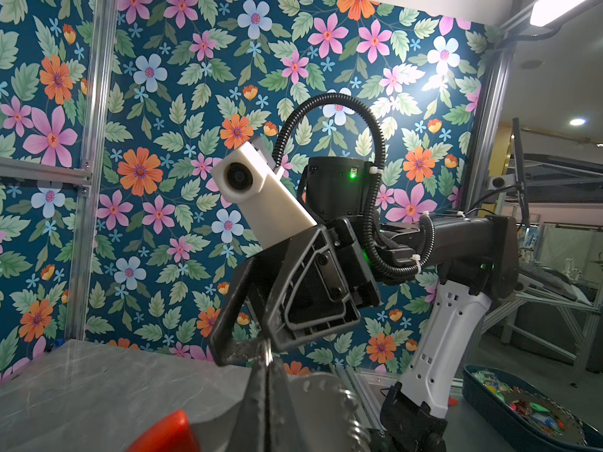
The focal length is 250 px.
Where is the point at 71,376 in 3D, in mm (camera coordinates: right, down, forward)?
(-484, 298, 470)

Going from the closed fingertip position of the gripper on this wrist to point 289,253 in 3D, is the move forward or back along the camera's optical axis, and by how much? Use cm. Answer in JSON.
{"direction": "forward", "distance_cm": 7.5}

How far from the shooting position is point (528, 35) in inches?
27.43

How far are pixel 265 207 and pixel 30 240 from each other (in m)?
0.611

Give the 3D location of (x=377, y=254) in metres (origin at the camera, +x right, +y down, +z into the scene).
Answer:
(0.074, 0.027, 0.265)

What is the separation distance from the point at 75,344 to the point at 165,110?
60.4 cm

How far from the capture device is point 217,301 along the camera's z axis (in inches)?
27.21

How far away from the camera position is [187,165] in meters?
0.650

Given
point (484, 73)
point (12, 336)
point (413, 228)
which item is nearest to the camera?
point (413, 228)

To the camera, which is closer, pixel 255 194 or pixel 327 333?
pixel 327 333

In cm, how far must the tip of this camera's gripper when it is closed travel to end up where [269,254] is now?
10.4

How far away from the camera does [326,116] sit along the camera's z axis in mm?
695

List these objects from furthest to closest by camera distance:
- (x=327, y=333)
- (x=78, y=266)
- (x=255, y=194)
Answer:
(x=78, y=266) > (x=255, y=194) > (x=327, y=333)

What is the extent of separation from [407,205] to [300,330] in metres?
0.677

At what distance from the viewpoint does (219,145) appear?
2.160ft

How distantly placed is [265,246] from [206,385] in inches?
19.81

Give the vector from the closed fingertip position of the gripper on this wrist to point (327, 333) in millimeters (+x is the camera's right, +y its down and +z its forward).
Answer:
(28, 10, 66)

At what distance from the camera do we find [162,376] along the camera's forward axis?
0.540 m

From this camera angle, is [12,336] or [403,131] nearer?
[12,336]

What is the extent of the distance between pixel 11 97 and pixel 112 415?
0.572 meters

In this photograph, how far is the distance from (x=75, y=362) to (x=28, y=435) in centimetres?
18.0

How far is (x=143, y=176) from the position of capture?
63.3cm

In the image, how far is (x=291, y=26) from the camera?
667 millimetres

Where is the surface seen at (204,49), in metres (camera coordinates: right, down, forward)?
(-0.258, -0.430, 0.638)

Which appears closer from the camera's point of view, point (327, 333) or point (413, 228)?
point (327, 333)

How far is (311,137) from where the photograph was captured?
693 millimetres

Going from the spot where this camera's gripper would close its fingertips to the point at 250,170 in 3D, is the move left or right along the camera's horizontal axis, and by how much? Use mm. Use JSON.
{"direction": "left", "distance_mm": 24}
